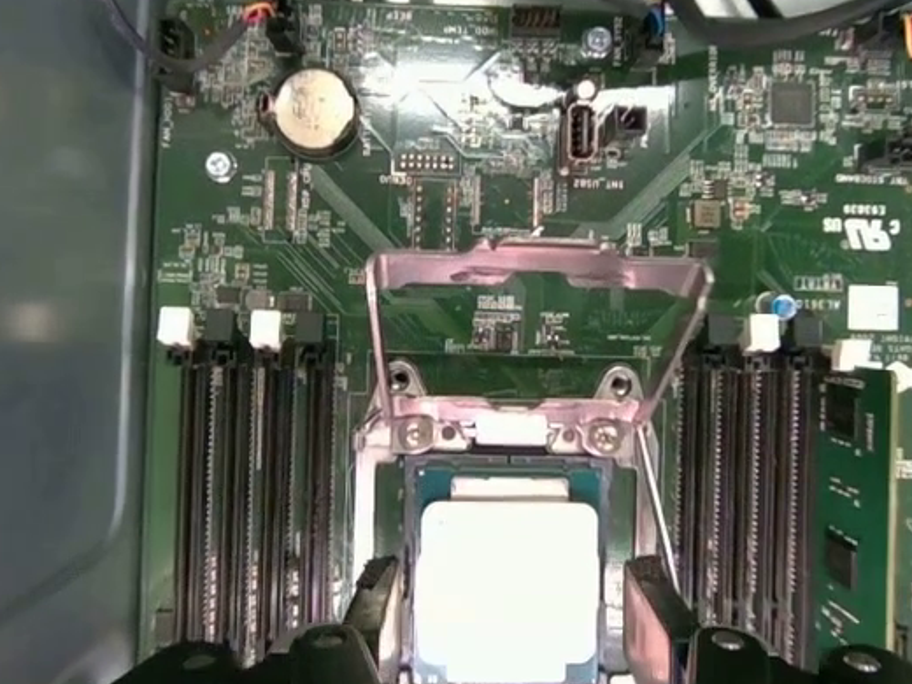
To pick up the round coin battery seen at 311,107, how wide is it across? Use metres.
roughly 0.022m
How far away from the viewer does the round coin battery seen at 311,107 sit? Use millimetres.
roughly 171mm
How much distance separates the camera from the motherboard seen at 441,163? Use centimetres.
roughly 17.8cm
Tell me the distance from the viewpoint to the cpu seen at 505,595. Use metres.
roughly 0.166m
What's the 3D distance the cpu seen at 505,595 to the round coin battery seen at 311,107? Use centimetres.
roughly 12.7cm
